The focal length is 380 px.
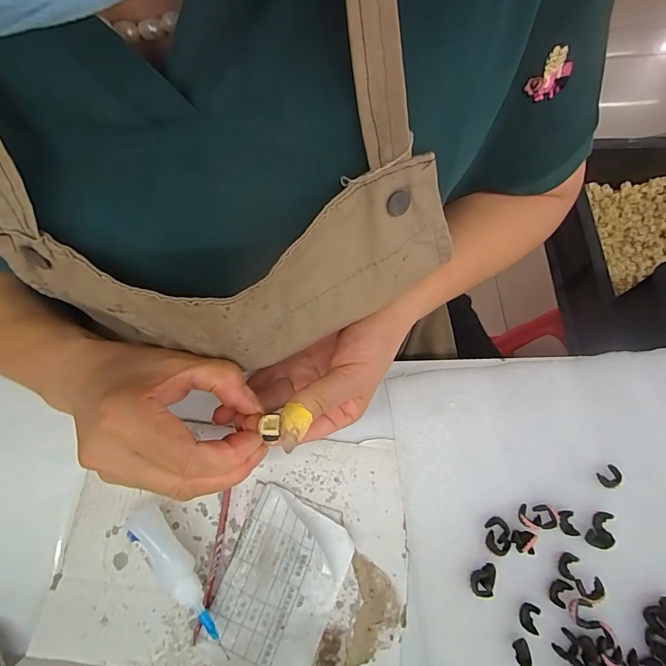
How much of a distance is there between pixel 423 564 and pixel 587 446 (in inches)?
5.88

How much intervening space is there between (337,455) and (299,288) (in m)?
0.143

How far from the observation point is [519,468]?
279mm

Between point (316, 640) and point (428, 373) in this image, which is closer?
point (316, 640)

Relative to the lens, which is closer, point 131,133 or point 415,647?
point 131,133

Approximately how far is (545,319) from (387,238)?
2.678 feet

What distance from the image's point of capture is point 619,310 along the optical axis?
1.648 ft

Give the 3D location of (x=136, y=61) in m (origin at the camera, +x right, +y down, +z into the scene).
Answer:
(-0.075, -0.103, 0.146)

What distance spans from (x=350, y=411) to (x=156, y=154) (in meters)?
0.176

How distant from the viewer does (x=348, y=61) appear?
0.153 meters

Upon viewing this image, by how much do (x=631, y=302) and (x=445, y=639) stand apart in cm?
44.2

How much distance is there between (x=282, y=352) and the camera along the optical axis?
0.225m

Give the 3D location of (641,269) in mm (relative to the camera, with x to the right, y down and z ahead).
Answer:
(523, -107, 652)

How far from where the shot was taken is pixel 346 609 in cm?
25.2

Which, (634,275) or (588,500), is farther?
(634,275)

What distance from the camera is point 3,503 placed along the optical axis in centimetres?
28.0

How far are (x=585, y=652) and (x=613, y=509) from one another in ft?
0.298

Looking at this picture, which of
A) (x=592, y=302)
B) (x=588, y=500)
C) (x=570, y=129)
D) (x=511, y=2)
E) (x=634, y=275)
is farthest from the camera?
(x=634, y=275)

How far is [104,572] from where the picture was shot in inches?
10.31

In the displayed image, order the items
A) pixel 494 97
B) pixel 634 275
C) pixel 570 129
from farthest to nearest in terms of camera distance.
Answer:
pixel 634 275, pixel 570 129, pixel 494 97

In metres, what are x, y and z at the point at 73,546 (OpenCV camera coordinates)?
(-0.180, 0.148, 0.267)

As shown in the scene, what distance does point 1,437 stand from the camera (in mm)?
299

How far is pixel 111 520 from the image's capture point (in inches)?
10.69
